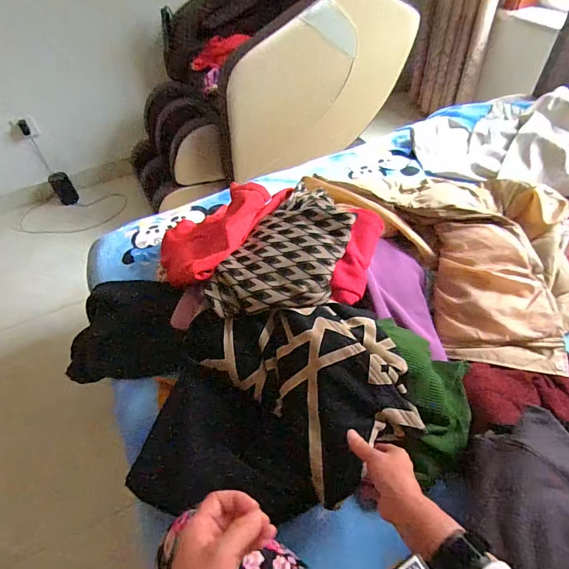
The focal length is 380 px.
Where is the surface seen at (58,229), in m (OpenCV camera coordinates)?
(-1.084, -0.265, 1.842)

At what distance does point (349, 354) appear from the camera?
545mm

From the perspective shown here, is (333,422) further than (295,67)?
No

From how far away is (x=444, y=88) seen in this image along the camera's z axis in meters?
1.929

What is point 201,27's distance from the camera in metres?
1.573

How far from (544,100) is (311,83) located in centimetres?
72.2

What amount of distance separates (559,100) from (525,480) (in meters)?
1.087

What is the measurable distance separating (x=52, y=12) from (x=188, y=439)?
1918 millimetres

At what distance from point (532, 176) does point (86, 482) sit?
1.539 m

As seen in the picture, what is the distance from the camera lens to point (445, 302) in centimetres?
72.5

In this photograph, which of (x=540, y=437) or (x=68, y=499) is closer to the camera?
(x=540, y=437)

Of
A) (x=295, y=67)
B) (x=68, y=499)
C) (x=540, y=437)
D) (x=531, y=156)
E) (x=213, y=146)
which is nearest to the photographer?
(x=540, y=437)

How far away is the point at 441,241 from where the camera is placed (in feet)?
2.485

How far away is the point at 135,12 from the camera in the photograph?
1.705 metres

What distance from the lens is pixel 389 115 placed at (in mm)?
2212

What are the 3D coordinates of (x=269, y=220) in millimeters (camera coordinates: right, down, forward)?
(-28, -121, 726)

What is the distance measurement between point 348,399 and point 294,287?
19.3 centimetres

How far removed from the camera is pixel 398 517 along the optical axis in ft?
1.394

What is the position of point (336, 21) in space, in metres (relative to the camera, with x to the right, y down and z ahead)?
(0.172, -0.867, 1.264)

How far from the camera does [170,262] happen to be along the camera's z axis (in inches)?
33.52

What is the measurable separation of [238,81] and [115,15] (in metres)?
0.902

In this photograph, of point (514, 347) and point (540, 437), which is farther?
point (514, 347)

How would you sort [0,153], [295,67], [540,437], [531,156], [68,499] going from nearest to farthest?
[540,437], [531,156], [68,499], [295,67], [0,153]
